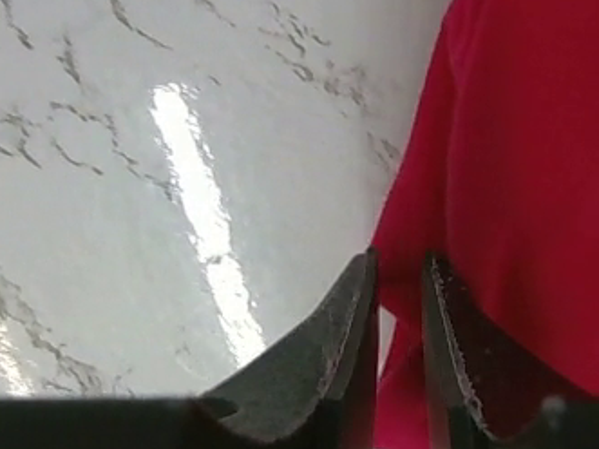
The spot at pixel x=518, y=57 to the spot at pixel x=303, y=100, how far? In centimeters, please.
4.7 centimeters

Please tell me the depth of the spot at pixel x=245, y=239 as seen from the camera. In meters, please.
0.167 meters

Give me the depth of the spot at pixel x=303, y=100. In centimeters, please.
15.3 centimeters

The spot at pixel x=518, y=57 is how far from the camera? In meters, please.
0.135 meters

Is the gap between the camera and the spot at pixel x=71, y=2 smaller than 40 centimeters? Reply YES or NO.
YES

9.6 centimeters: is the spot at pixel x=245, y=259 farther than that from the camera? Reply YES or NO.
YES

